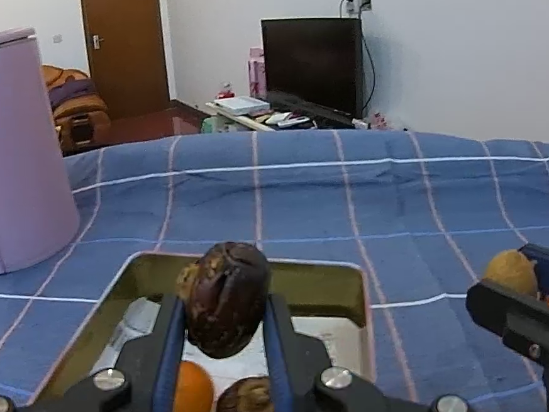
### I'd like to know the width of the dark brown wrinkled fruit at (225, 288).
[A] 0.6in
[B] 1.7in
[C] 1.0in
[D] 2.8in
[C]

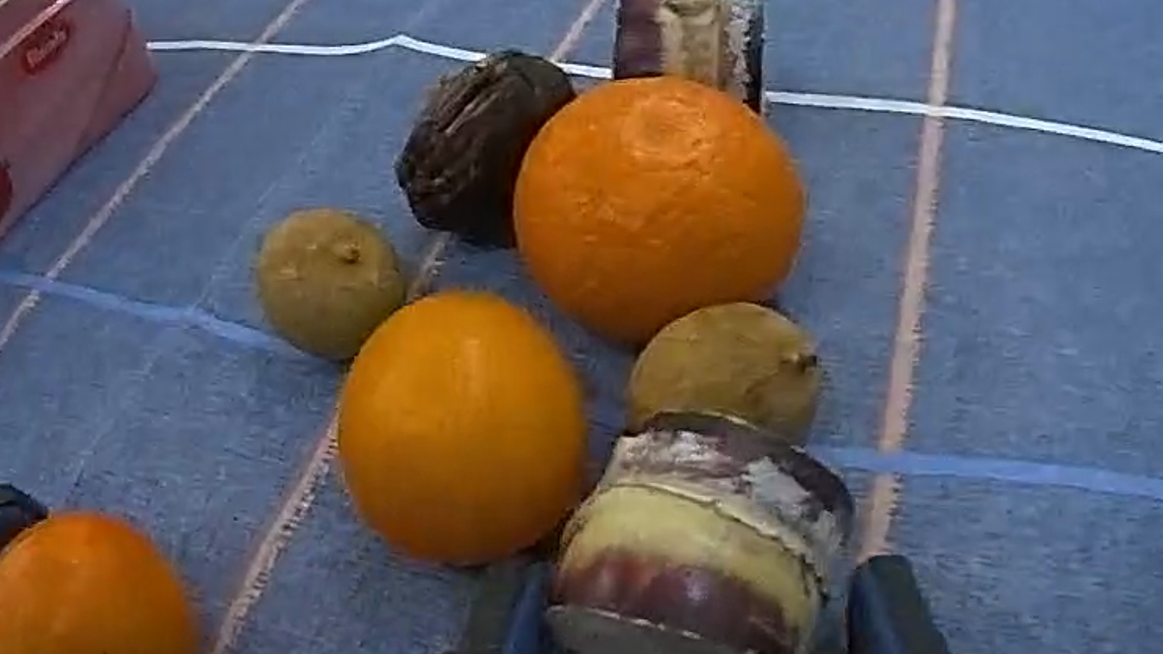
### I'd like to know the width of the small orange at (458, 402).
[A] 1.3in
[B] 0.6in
[A]

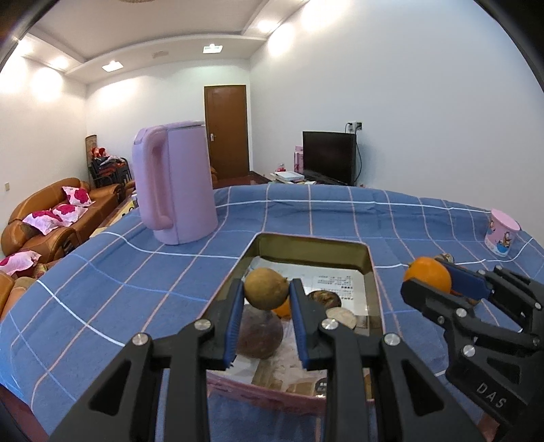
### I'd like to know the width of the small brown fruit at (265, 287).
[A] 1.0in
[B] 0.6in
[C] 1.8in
[A]

